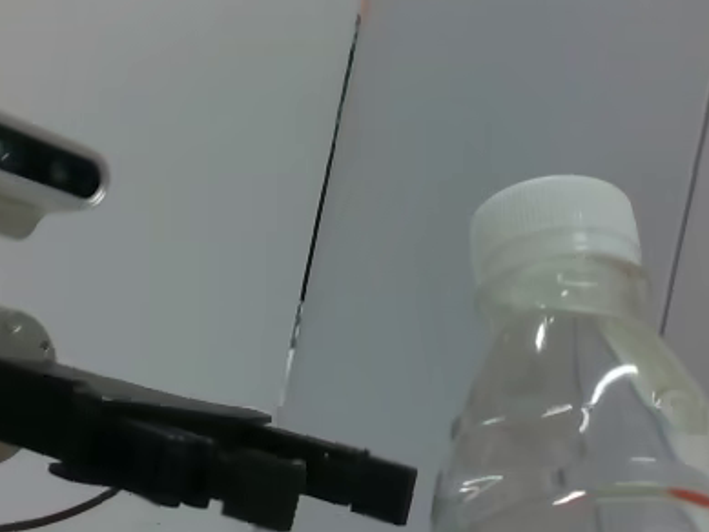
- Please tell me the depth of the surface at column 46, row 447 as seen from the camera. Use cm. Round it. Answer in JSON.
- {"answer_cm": 37}
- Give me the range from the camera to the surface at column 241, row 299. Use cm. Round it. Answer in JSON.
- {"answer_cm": 95}
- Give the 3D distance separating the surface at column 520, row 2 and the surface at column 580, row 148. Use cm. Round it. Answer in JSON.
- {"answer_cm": 14}
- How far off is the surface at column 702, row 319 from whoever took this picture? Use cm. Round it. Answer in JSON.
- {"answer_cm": 60}
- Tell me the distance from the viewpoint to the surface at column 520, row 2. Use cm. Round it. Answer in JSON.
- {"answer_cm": 79}
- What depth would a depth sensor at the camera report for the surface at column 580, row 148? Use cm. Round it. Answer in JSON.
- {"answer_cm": 71}
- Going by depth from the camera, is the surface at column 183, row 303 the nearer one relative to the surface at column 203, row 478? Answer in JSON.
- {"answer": false}
